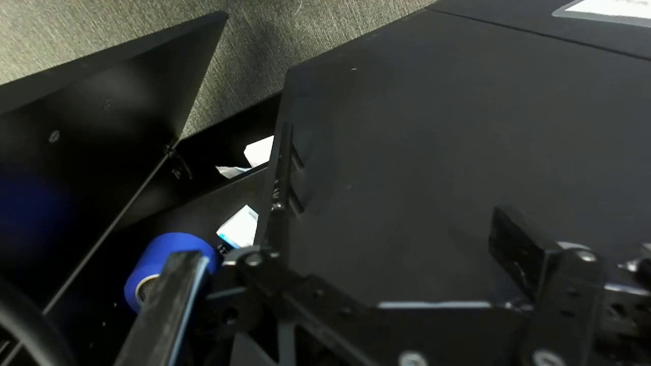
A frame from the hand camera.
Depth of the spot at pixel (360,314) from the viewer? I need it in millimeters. 83 mm
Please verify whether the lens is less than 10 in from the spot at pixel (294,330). yes
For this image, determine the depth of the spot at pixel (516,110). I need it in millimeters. 263 mm
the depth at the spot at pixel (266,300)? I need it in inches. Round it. 4 in
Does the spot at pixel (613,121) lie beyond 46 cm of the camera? no
